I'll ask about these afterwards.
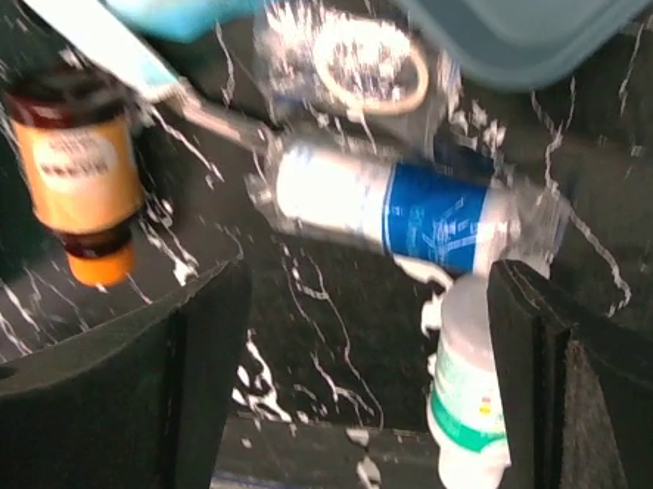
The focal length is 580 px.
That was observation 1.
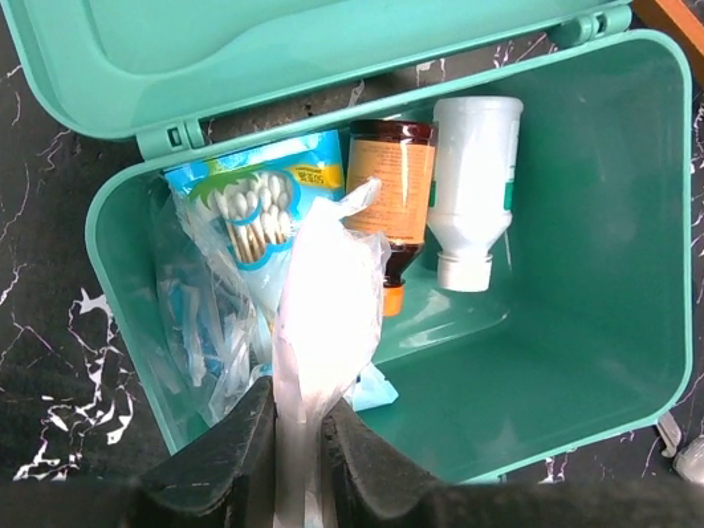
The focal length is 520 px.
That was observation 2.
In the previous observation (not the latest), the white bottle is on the right.
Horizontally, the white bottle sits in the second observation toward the right.
